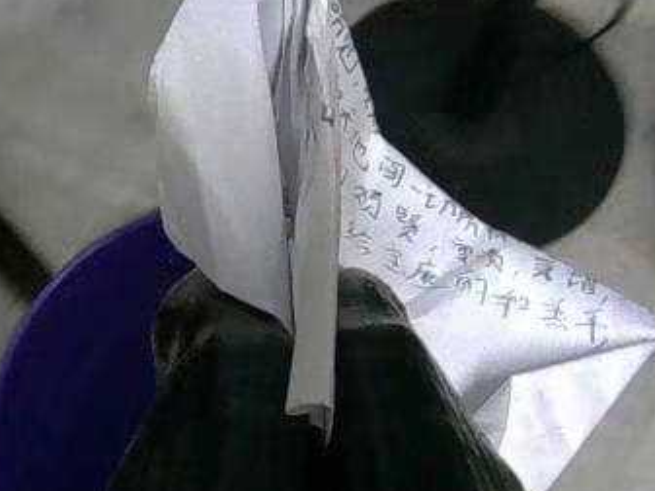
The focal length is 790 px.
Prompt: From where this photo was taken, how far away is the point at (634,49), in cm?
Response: It's roughly 84.3cm from the lens.

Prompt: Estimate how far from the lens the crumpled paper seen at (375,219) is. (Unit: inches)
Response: It's roughly 4.6in from the lens.

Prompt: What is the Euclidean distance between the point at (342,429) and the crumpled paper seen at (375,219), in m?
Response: 0.057m

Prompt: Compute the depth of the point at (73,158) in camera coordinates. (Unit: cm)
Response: 77.1cm or so.

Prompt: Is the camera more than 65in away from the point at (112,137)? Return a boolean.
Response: False

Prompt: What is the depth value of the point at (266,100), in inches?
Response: It's about 3.0in away.

